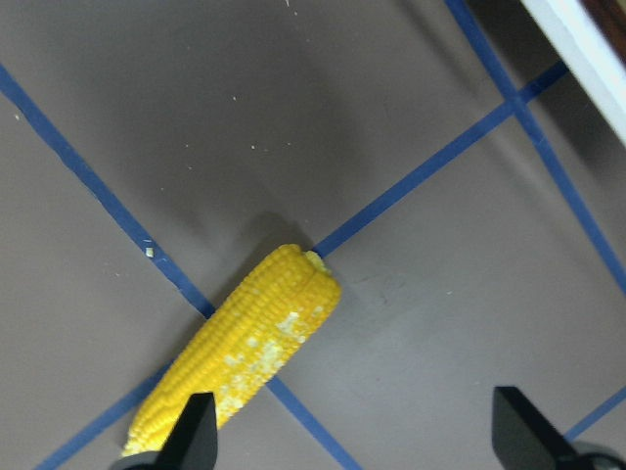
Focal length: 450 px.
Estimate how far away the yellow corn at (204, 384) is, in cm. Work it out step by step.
Physical span: about 16.0 cm
Opposite edges: (141, 452), (321, 260)
Apparent span = sqrt((321 - 141)^2 + (452 - 260)^2) = 263 px
Depth = focal length * physical span / apparent span = 450 * 16.0 / 263 = 27.4 cm
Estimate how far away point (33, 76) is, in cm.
25.5
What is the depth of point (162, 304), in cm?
28.9
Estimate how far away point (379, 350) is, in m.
0.316
